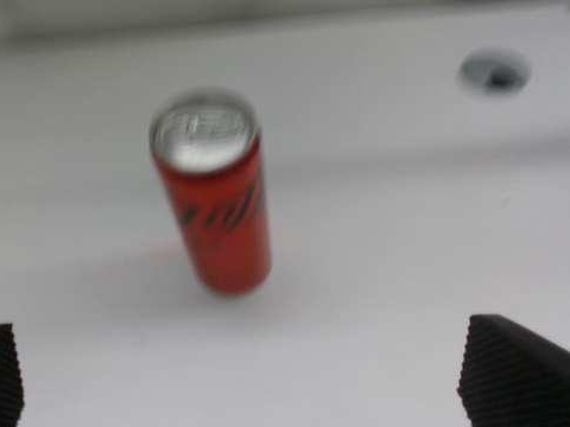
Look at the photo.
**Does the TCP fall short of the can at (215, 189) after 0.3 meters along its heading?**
Nope.

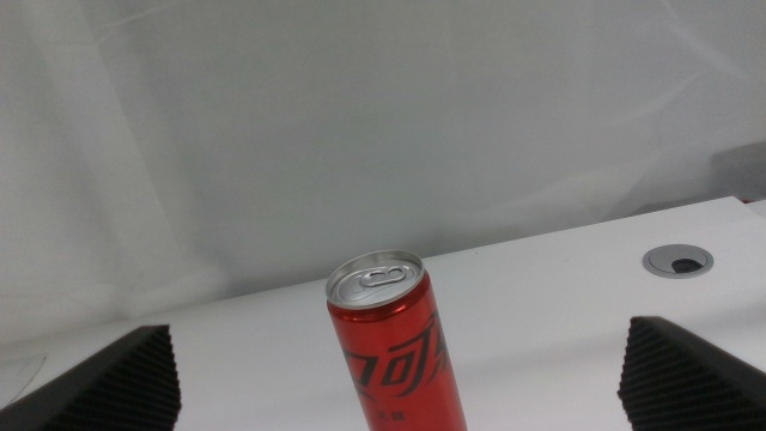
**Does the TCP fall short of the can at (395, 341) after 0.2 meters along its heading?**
Nope.

